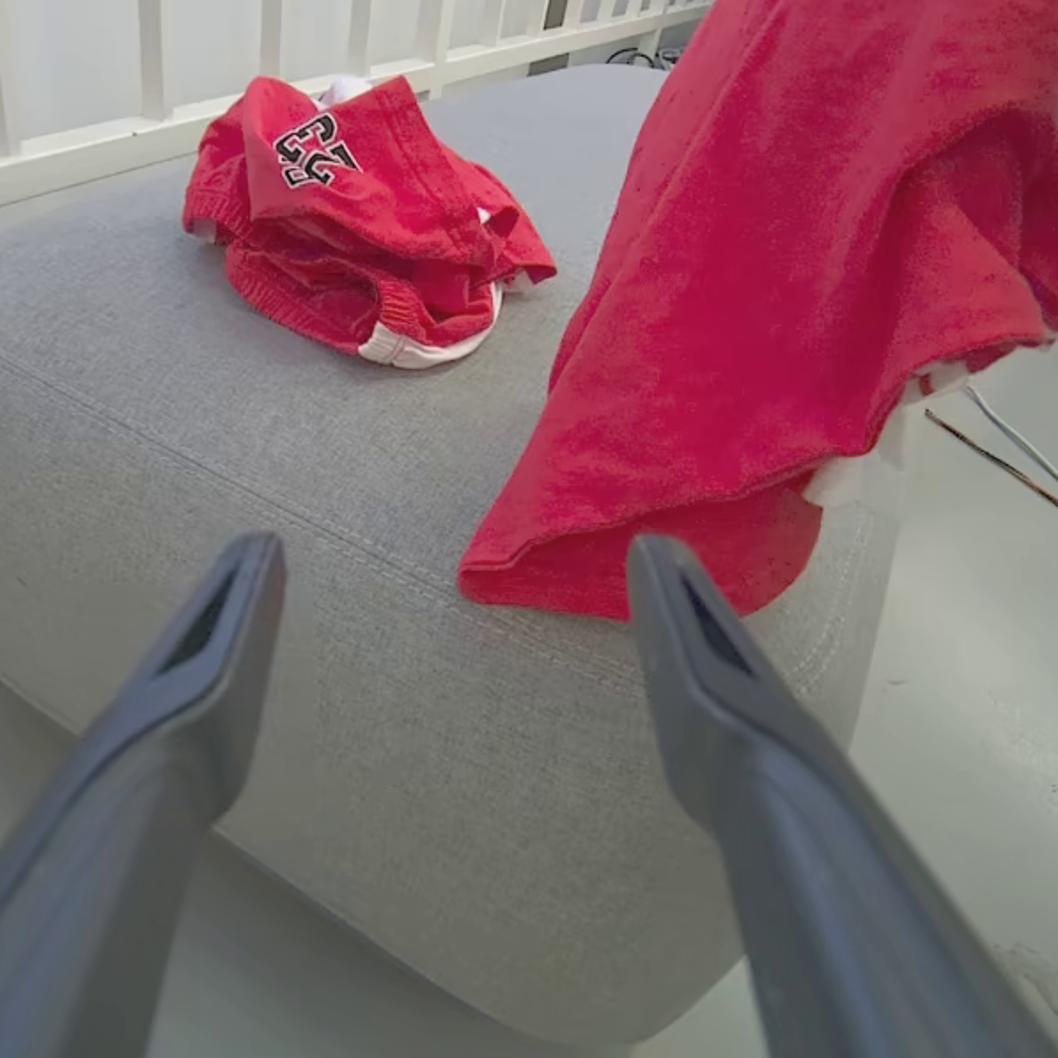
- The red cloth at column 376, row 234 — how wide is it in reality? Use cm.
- 15.9 cm
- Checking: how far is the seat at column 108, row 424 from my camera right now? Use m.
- 0.396 m
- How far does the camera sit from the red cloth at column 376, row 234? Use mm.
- 374 mm
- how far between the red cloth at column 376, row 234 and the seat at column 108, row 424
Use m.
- 0.149 m
